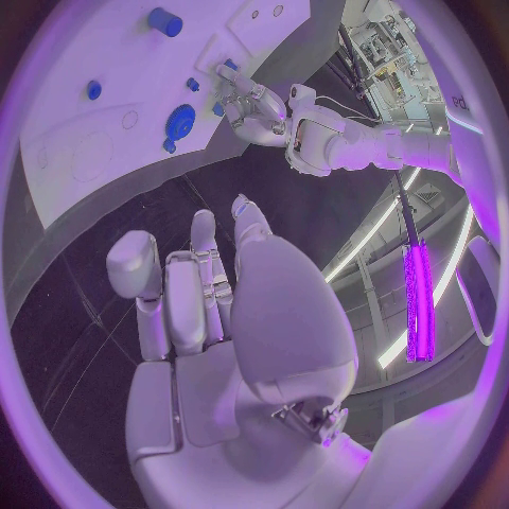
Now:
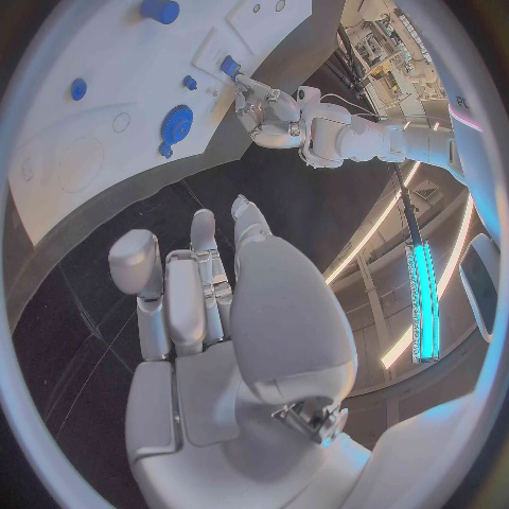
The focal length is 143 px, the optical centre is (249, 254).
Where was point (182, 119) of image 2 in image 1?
[185, 117]
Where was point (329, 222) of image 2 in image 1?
[328, 220]
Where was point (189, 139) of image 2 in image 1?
[191, 136]
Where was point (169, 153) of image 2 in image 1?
[172, 148]
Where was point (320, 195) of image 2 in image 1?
[320, 194]
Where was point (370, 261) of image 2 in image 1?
[370, 262]
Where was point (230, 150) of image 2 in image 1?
[231, 147]
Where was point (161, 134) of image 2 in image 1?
[166, 130]
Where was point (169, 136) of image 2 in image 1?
[173, 133]
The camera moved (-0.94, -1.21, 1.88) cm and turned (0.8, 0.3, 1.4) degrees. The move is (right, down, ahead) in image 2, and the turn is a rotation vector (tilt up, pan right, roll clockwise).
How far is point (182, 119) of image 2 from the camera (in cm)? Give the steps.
Match in image 1: (185, 117)
Lens distortion: too large to triangulate
Estimated depth: about 17.6 cm
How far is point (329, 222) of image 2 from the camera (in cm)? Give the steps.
Match in image 1: (328, 220)
Lens distortion: too large to triangulate
Estimated depth: about 111.2 cm
